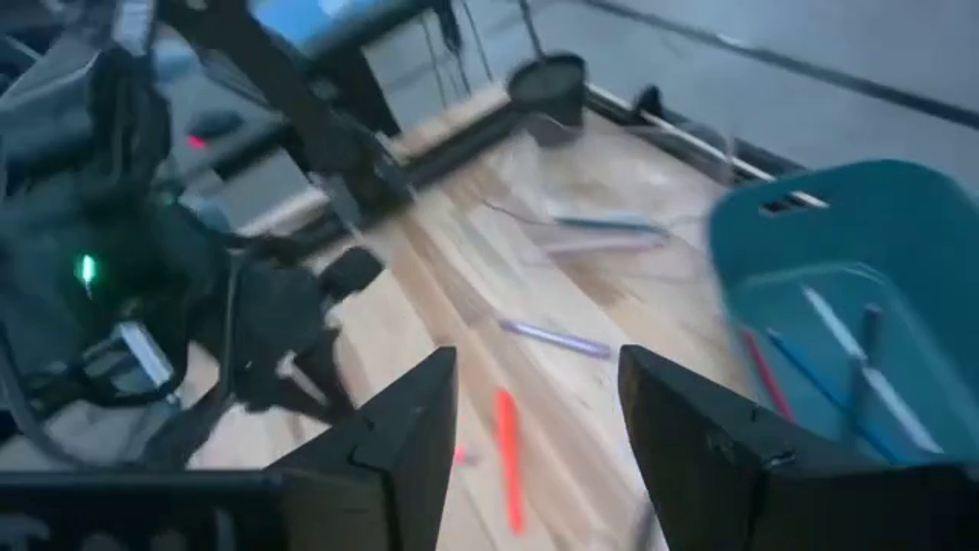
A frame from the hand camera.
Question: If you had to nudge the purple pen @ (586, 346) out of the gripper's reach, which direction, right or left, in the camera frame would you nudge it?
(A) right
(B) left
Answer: (A) right

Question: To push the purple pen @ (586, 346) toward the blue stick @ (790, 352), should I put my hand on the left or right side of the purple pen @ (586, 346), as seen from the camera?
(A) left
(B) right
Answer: (A) left

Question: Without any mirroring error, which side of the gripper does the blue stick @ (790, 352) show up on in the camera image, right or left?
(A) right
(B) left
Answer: (A) right

